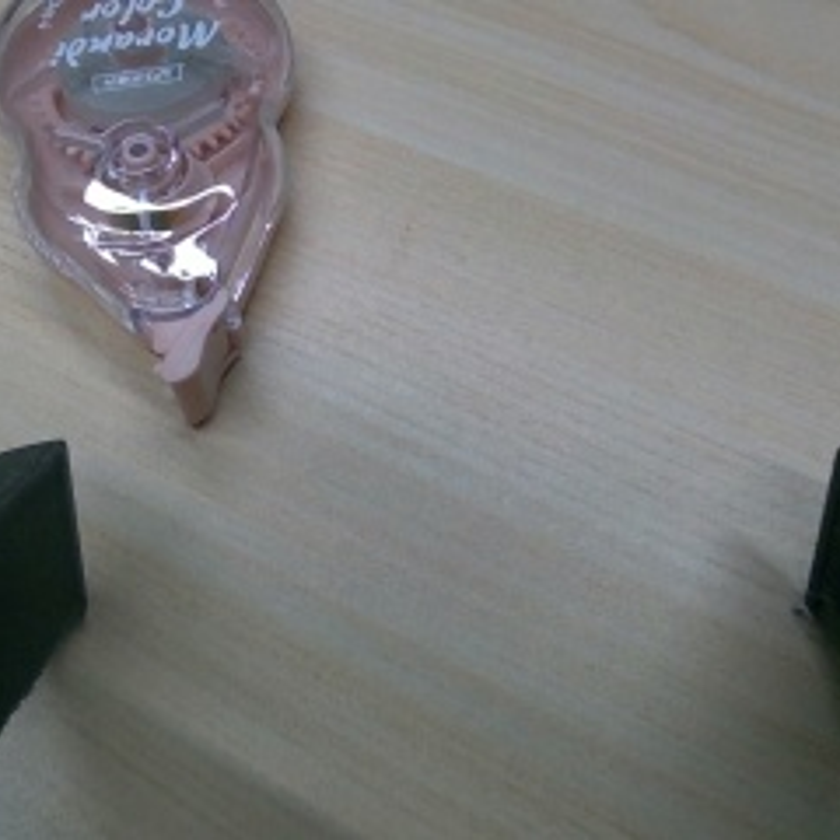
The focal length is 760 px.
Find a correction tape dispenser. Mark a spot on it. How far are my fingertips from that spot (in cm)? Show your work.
Where the fingertips would meet: pixel (433, 463), depth ~ 11.2 cm
Correction tape dispenser: pixel (141, 85), depth ~ 11.9 cm
Forward = object depth - fingertip depth = 11.9 - 11.2 = 0.7 cm
Right of the fingertips ~ -4.5 cm
Down from the fingertips ~ -5.9 cm
Straight-line distance = sqrt(forward**2 + right**2 + down**2) = sqrt(0.7**2 + (-4.5)**2 + (-5.9)**2) = 7.5 cm
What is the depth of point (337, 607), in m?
0.10
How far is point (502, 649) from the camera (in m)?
0.10
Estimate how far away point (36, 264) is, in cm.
12.3
